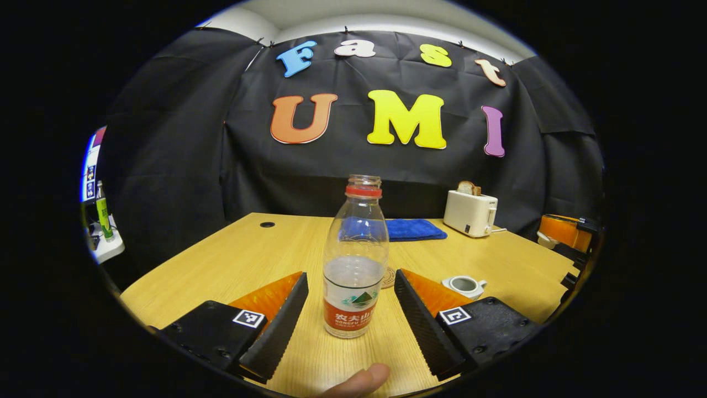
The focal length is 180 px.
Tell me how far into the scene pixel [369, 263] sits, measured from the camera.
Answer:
About 12.5 centimeters
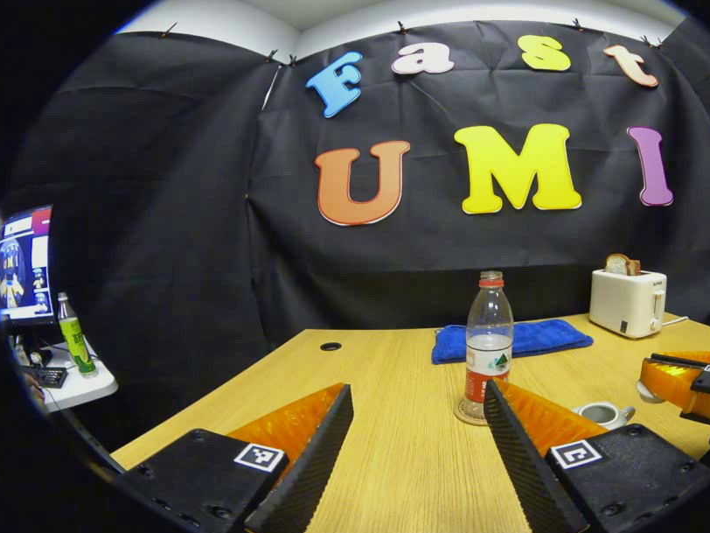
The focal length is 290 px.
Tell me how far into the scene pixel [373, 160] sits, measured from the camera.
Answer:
About 76.5 centimeters
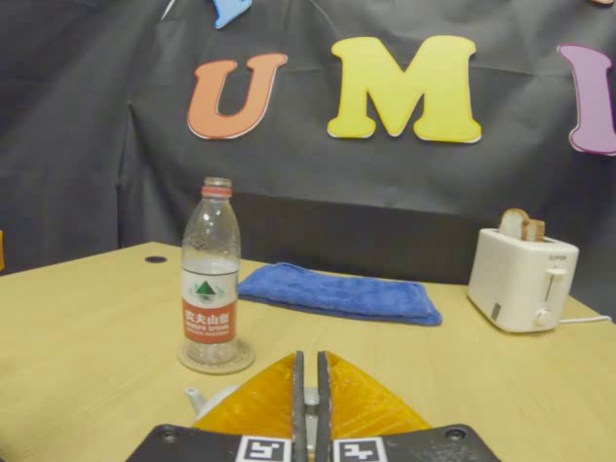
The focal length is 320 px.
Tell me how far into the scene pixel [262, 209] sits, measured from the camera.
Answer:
About 77.7 centimeters
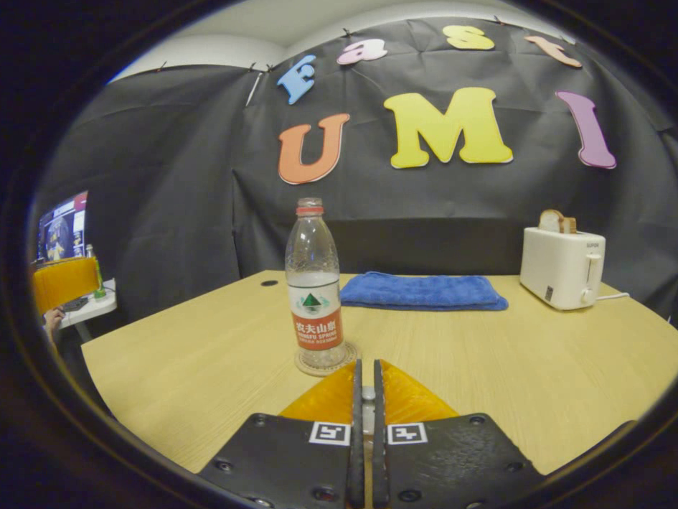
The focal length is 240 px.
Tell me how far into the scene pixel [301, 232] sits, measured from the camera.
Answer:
About 23.6 centimeters
